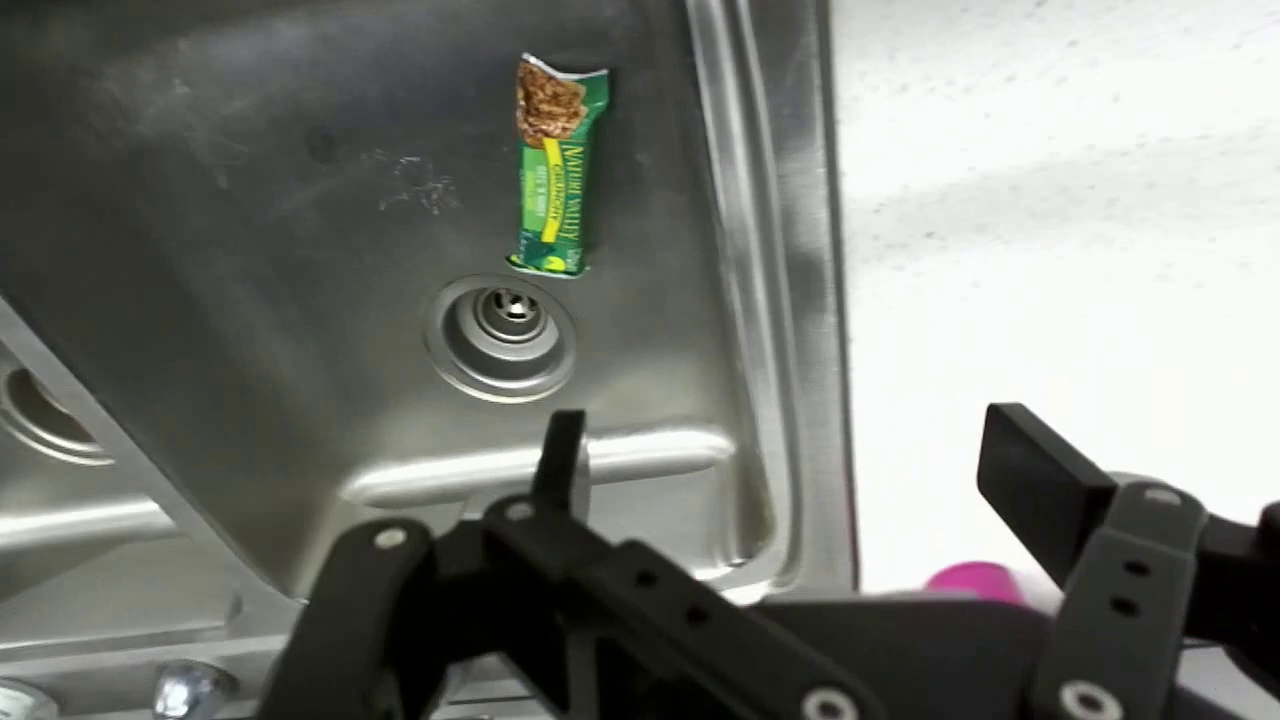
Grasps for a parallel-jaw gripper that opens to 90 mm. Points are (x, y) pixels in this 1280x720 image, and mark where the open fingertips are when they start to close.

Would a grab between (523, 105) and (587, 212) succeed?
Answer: No

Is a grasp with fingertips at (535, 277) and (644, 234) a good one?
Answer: No

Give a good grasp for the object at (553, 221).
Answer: [[507, 163], [604, 179]]

